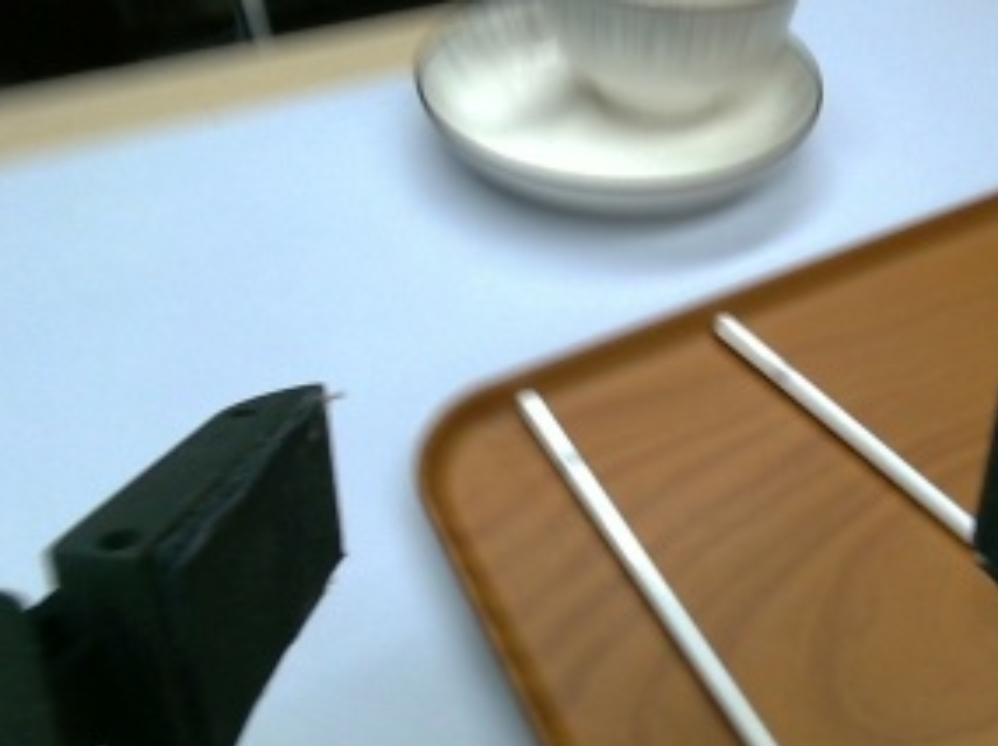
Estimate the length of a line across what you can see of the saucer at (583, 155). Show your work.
True size ≈ 16.4 cm
Edges: (418, 84), (799, 142)
Apparent size = √((799 - 418)² + (142 - 84)²) = 385 px
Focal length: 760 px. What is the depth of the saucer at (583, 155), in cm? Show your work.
Distance = focal length · true size / apparent size = 760 · 16.4 / 385 = 32.4 cm
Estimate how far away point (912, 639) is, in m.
0.207
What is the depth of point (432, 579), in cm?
21.3
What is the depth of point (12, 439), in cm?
23.4
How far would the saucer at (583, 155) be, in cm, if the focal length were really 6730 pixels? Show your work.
Distance = focal length · true size / apparent size = 6730 · 16.4 / 385 = 286.7 cm
